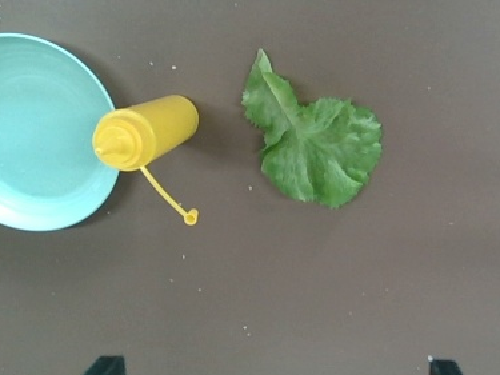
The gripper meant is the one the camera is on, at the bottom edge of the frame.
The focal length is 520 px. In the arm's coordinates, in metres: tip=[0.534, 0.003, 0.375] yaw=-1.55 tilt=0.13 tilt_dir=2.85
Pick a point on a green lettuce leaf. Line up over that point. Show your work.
Green lettuce leaf: pixel (315, 142)
Going straight down, the gripper lands at: (316, 156)
Gap right in the image ≈ -0.001 m
Gap up in the image ≈ 0.015 m
Image right, in the arm's axes = (cos(yaw), sin(yaw)) = (cos(-1.55), sin(-1.55)) = (0.021, -1.000)
Image up, in the arm's axes = (-sin(yaw), cos(yaw)) = (1.000, 0.021)
Move = gap right · image right + gap up · image up = -0.001 · (0.021, -1.000) + 0.015 · (1.000, 0.021) = (0.015, 0.001) m
Goal = tip + move = (0.534, 0.003) + (0.015, 0.001) = (0.549, 0.004) m
Distance to move = √(0.015² + 0.001²) = 0.015 m
Lined up already (within 0.02 m)? 0.015 < 0.02, so yes
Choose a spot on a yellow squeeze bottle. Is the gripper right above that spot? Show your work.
Yellow squeeze bottle: pixel (147, 134)
Going straight down, the gripper lands at: (316, 156)
Gap right in the image ≈ -0.124 m
Gap up in the image ≈ 0.043 m
Image right, in the arm's axes = (cos(yaw), sin(yaw)) = (cos(-1.55), sin(-1.55)) = (0.021, -1.000)
Image up, in the arm's axes = (-sin(yaw), cos(yaw)) = (1.000, 0.021)
Move = gap right · image right + gap up · image up = -0.124 · (0.021, -1.000) + 0.043 · (1.000, 0.021) = (0.040, 0.125) m
Goal = tip + move = (0.534, 0.003) + (0.040, 0.125) = (0.574, 0.128) m
Distance to move = √(0.040² + 0.125²) = 0.131 m
Lined up (within 0.02 m)? 0.131 ≥ 0.02, so no
